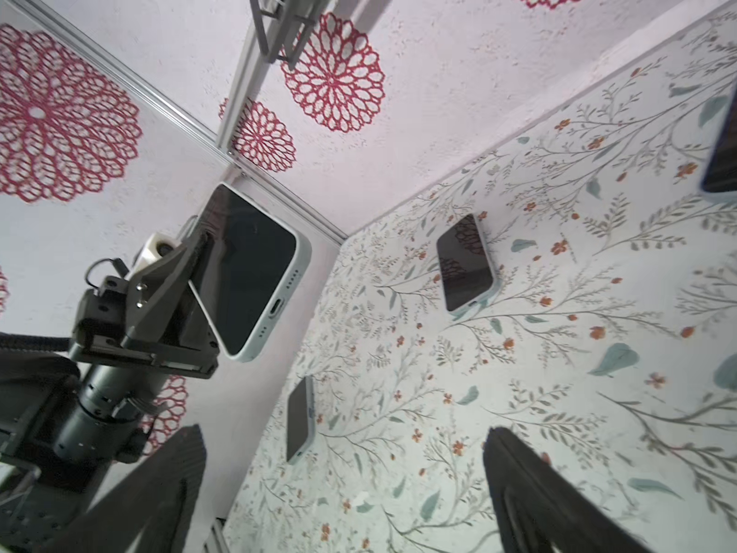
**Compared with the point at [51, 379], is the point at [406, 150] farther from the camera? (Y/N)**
Y

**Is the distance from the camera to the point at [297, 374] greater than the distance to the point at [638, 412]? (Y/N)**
Y

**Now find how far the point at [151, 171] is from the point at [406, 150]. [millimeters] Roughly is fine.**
around 617 mm

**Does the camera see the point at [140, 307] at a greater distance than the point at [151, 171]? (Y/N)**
N

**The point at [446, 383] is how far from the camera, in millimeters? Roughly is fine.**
around 372 mm

